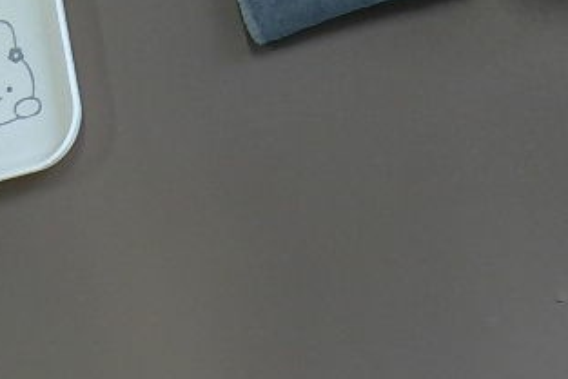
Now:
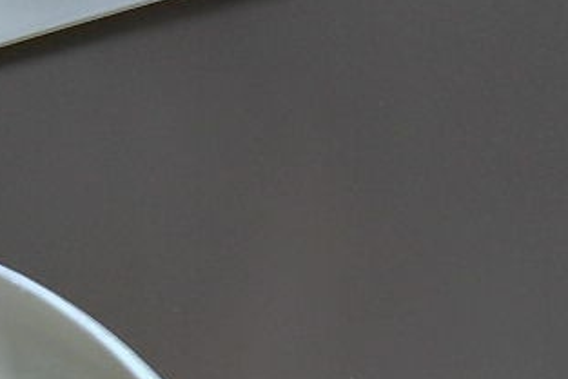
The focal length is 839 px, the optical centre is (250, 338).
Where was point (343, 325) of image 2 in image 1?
out of view
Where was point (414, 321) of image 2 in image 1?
out of view
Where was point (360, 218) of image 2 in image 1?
out of view
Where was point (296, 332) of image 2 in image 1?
out of view
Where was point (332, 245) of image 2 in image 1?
out of view
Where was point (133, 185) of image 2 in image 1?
out of view
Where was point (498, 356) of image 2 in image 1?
out of view
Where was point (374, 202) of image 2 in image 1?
out of view
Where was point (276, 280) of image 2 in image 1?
out of view
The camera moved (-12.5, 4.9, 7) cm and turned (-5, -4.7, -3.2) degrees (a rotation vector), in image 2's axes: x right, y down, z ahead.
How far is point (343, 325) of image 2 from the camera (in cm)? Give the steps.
In image 1: out of view, so can't triangulate
Depth by eye ≈ 44.8 cm
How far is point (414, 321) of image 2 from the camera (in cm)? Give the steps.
In image 1: out of view, so can't triangulate
Depth by eye ≈ 43.3 cm
